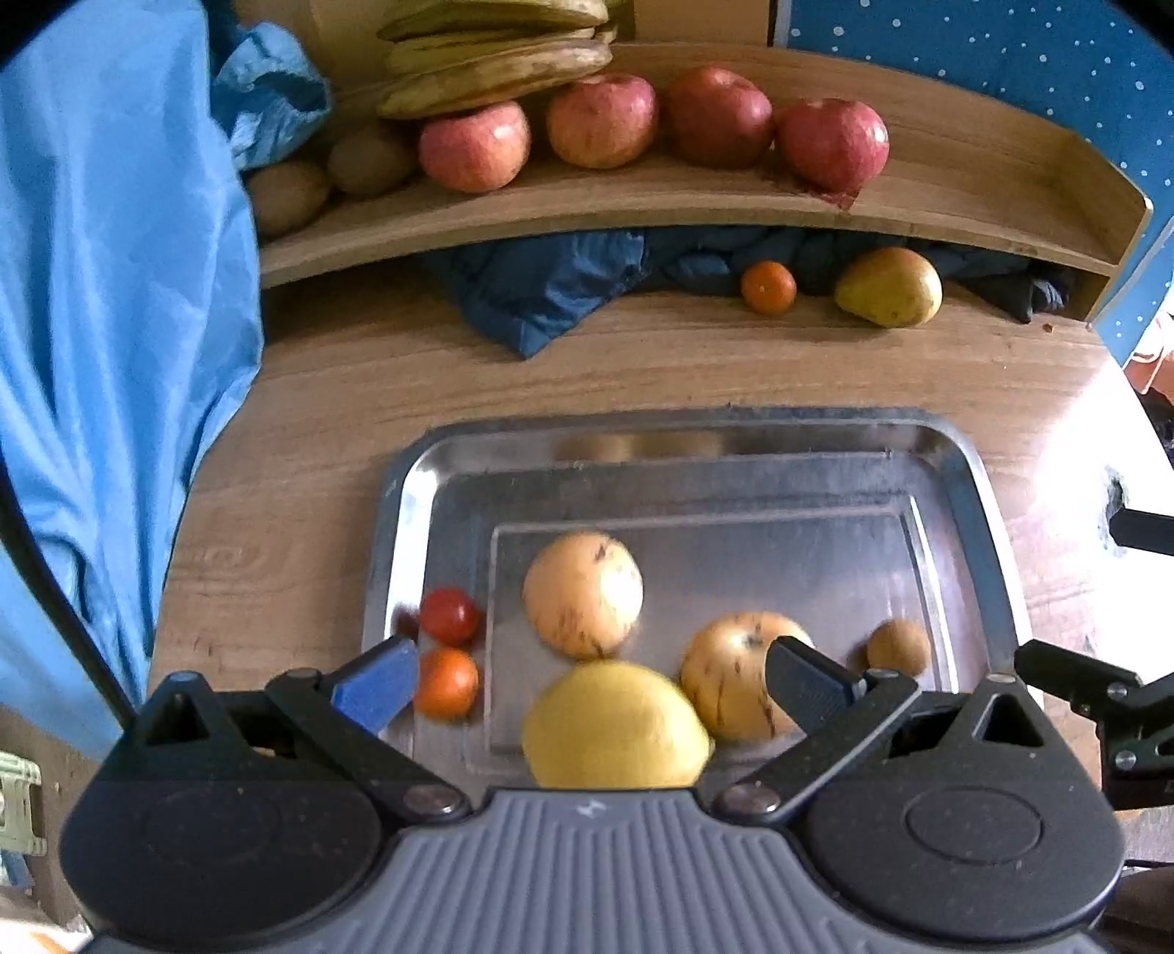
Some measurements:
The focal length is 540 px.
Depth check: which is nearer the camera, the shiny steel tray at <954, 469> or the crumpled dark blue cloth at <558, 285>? Going with the shiny steel tray.
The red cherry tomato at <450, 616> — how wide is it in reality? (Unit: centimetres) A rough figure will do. Maybe 3 cm.
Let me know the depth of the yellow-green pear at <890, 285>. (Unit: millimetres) The depth is 267 mm.
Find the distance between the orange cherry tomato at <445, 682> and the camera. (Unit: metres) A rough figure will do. Looks like 0.20 m.
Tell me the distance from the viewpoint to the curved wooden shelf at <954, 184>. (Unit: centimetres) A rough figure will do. 28 cm or so.
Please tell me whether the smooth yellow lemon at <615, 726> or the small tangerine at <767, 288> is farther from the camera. The small tangerine is further away.
